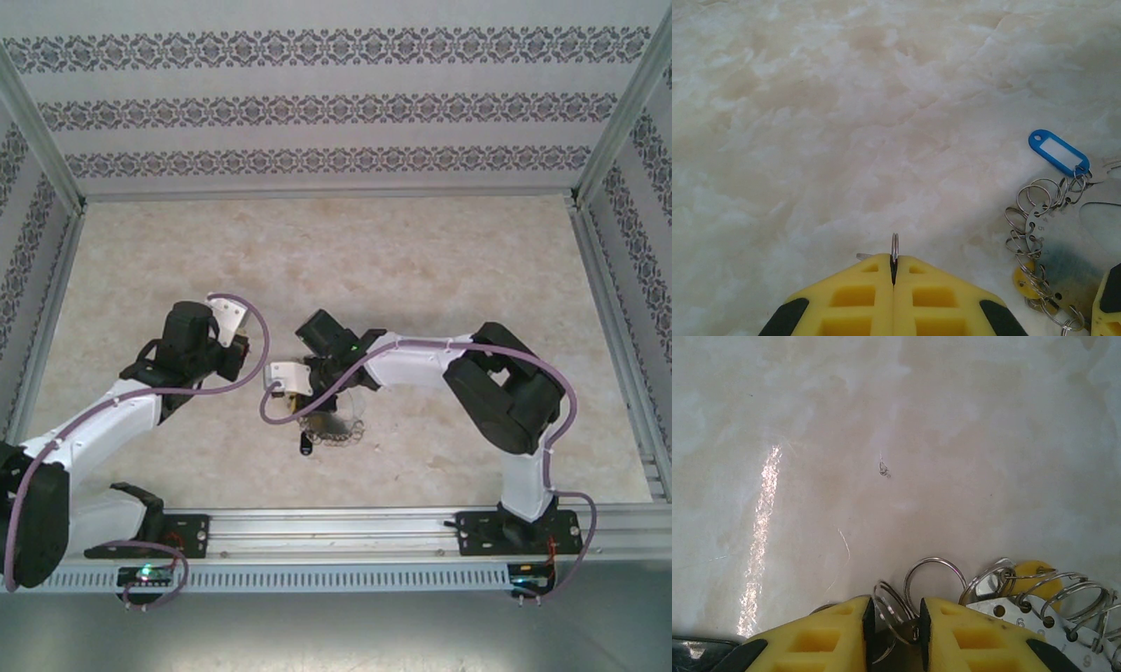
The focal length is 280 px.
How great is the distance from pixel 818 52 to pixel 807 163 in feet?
0.406

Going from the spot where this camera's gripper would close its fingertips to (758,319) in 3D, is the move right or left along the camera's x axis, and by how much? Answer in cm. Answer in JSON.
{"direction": "left", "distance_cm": 8.8}

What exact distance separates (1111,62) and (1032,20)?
0.278 feet

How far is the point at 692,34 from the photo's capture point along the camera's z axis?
295mm

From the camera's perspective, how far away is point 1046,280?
18.0cm

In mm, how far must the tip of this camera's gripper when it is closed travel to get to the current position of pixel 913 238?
105

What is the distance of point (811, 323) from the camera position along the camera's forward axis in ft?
0.184

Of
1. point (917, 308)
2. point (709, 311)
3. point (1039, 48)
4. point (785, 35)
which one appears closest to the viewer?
point (917, 308)

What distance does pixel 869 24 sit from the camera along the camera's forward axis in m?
0.288

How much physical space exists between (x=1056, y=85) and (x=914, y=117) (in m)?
0.132

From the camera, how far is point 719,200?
215 mm

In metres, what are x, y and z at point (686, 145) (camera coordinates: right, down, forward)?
(-0.179, -0.022, 0.237)

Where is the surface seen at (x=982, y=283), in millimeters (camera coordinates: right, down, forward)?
(61, 76, 182)

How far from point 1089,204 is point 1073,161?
1.36 inches

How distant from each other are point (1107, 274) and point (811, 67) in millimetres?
281

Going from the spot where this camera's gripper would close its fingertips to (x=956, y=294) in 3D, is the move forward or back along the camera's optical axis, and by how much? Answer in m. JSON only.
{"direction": "back", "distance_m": 0.027}

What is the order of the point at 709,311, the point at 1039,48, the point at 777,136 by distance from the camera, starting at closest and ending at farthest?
the point at 709,311
the point at 777,136
the point at 1039,48

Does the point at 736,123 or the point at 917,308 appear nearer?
the point at 917,308

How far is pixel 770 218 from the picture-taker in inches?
8.15

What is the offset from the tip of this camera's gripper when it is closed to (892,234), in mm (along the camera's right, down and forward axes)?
(0, 12, 103)

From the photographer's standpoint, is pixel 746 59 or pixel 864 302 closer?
pixel 864 302

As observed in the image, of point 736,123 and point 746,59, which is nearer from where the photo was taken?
point 736,123

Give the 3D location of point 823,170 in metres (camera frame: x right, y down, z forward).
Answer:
(-0.054, 0.000, 0.221)

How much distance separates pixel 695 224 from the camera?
0.682ft

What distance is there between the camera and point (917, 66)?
261mm

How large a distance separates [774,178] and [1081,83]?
0.279 m

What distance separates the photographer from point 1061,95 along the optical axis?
0.240 m
